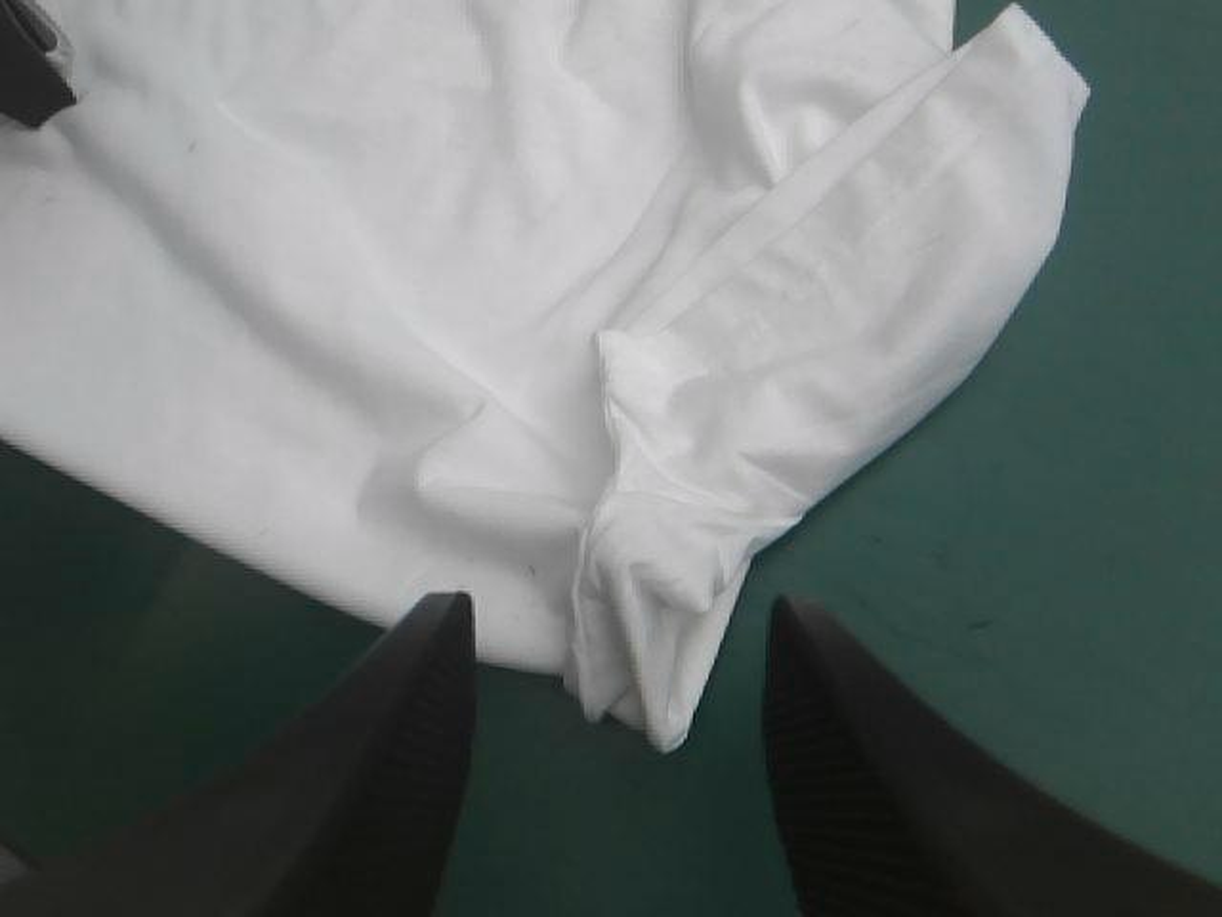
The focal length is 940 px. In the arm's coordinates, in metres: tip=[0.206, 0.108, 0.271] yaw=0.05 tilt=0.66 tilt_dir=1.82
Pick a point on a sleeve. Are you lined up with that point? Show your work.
Sleeve: pixel (860, 287)
Spot straight below the gripper: (697, 679)
Offset right in the picture: about 0.055 m
Offset up in the picture: about 0.127 m
Picture right, in the arm's axes = (cos(yaw), sin(yaw)) = (cos(0.05), sin(0.05)) = (0.999, 0.050)
Picture up, in the arm's axes = (-sin(yaw), cos(yaw)) = (-0.050, 0.999)
Move = offset right * picture right + offset up * picture up = 0.055 * (0.999, 0.050) + 0.127 * (-0.050, 0.999) = (0.049, 0.130) m
Goal = tip + move = (0.206, 0.108) + (0.049, 0.130) = (0.255, 0.238) m
Distance to move = sqrt(0.049^2 + 0.130^2) = 0.139 m
Lined up (within 0.02 m)? 0.139 >= 0.02, so no
